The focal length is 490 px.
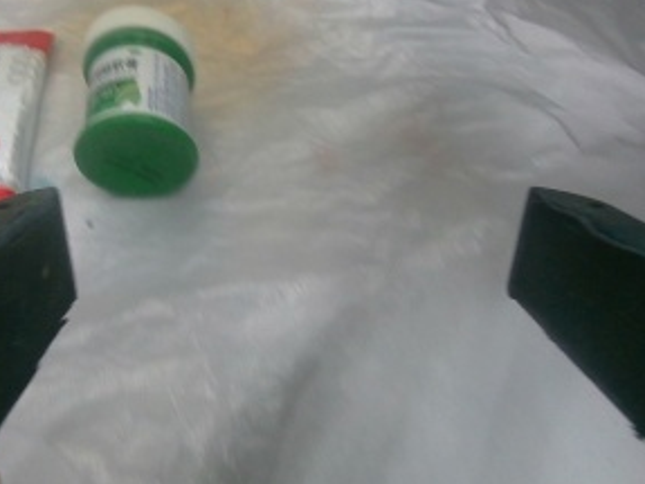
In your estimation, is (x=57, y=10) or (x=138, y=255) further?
(x=57, y=10)

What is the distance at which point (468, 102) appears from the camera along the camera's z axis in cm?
23.8

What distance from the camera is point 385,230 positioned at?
0.620 ft

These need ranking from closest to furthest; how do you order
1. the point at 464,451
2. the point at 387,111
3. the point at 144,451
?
the point at 144,451 < the point at 464,451 < the point at 387,111

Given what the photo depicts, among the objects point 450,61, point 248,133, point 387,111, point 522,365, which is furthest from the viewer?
point 450,61

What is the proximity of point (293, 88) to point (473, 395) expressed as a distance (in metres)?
0.14

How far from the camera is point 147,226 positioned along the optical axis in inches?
6.42

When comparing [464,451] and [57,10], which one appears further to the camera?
[57,10]

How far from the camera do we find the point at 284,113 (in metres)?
0.21

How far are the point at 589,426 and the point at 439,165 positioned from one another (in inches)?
4.32

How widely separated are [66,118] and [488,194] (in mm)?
173

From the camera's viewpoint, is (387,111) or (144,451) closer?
(144,451)

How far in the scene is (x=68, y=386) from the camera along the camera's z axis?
0.13m

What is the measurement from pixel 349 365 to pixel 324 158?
0.277 ft

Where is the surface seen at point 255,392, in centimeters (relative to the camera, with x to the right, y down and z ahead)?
(-2.0, 4.5, 14.5)

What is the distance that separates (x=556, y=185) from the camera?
0.23 m

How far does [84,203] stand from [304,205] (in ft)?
0.26

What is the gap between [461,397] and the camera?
0.533 ft

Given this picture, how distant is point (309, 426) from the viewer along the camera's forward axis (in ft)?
0.47

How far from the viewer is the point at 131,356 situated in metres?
0.14

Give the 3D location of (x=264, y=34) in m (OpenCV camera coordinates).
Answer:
(-0.028, -0.098, 0.229)

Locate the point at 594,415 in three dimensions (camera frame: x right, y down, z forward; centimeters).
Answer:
(9.0, 5.8, 17.2)

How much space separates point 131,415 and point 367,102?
0.525 ft
